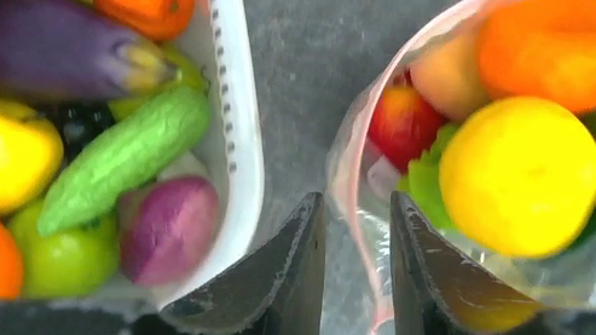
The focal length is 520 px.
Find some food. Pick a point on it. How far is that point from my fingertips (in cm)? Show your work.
Where the fingertips would meet: pixel (355, 199), depth ≈ 14.9 cm
Food: pixel (59, 48), depth ≈ 31.6 cm
Forward = object depth − fingertip depth = 31.6 − 14.9 = 16.7 cm
Right of the fingertips ≈ -18.2 cm
Down from the fingertips ≈ -7.0 cm
Straight-line distance = √(forward² + right² + down²) = √(16.7² + (-18.2)² + (-7.0)²) = 25.7 cm
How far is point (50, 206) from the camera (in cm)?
31.8
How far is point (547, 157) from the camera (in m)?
0.223
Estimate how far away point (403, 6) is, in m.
0.508
